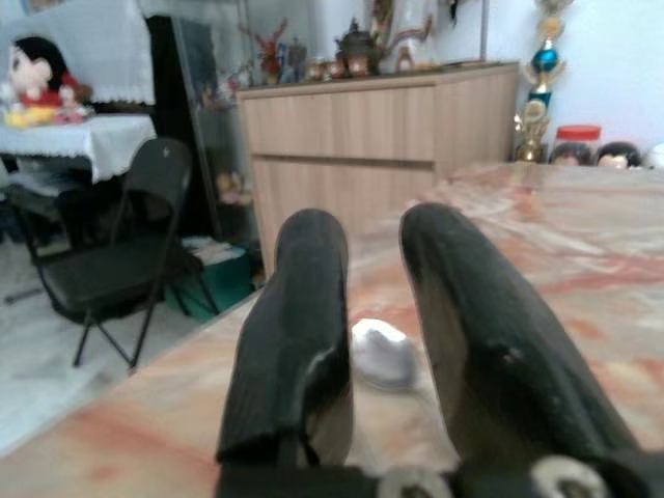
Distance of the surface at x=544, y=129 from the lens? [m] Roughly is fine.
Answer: around 1.15 meters
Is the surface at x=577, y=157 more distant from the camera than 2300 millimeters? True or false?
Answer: false
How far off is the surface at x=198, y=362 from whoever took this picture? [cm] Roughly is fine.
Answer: around 30 centimeters
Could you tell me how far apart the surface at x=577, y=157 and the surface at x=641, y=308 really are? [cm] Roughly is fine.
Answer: around 90 centimeters
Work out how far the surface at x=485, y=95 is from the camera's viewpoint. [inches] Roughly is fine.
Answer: around 40 inches
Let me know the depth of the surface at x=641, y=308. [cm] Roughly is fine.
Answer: around 31 centimeters
